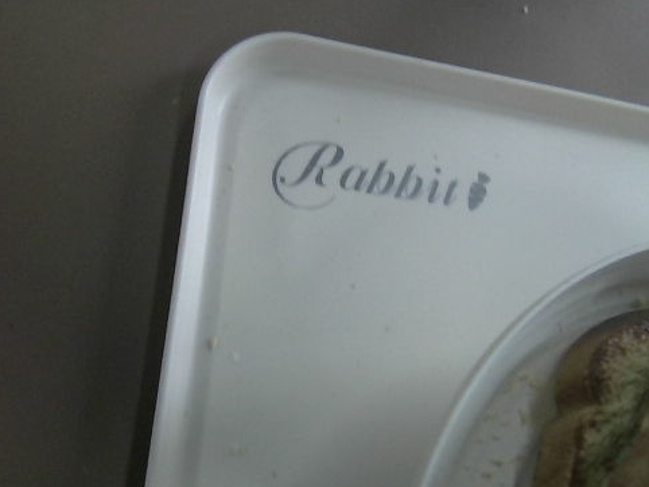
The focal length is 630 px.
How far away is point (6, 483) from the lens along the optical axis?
0.645 feet

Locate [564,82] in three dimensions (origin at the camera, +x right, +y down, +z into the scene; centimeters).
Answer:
(11.0, -7.3, 28.5)

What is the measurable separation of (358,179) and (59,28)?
0.126 metres

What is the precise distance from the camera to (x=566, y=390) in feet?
0.540

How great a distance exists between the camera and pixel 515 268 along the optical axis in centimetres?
24.7

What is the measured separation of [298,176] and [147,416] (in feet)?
0.333

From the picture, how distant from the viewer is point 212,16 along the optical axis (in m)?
0.260

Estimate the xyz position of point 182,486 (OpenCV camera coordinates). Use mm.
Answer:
(-46, 79, 202)

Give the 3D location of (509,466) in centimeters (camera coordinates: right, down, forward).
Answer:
(4.9, 5.9, 16.2)

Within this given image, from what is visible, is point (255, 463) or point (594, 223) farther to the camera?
point (594, 223)

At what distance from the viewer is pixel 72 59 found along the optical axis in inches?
9.56

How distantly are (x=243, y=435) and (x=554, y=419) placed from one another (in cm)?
10.1

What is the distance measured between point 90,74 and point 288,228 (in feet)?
0.309

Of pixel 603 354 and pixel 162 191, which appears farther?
pixel 162 191

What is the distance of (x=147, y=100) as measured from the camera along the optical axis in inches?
9.59

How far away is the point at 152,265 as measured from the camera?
0.225 meters

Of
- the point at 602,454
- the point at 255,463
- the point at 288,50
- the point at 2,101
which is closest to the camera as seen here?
the point at 602,454

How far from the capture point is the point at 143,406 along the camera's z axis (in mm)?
210

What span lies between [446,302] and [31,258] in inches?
5.85

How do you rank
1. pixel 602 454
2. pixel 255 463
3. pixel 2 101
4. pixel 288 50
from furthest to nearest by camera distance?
pixel 288 50 > pixel 2 101 > pixel 255 463 > pixel 602 454

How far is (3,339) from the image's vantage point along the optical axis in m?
0.209

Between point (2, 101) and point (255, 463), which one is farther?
point (2, 101)

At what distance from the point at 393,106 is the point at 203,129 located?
0.077 metres
